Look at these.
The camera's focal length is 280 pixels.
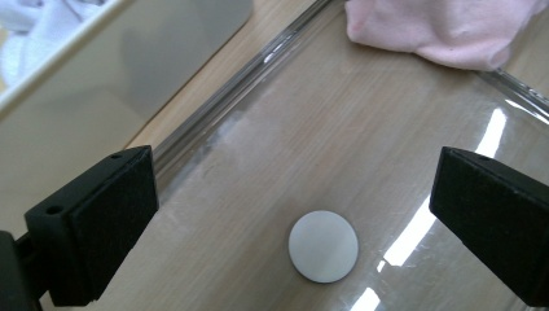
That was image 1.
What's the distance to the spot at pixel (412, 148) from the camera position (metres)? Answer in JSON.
{"result_m": 0.162}
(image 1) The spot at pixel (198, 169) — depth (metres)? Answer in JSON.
{"result_m": 0.162}
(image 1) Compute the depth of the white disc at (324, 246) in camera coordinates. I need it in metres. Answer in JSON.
{"result_m": 0.144}
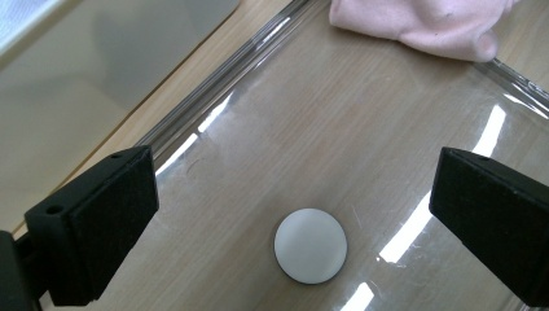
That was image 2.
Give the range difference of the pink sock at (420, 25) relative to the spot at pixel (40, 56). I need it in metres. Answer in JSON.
{"result_m": 0.074}
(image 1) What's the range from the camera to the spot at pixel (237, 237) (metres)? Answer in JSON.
{"result_m": 0.151}
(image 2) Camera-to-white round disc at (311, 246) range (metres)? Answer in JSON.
{"result_m": 0.138}
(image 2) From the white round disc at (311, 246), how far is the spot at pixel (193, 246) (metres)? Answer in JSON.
{"result_m": 0.060}
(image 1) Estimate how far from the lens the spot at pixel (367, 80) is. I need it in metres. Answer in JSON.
{"result_m": 0.174}
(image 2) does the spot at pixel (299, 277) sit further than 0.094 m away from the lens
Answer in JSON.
{"result": true}
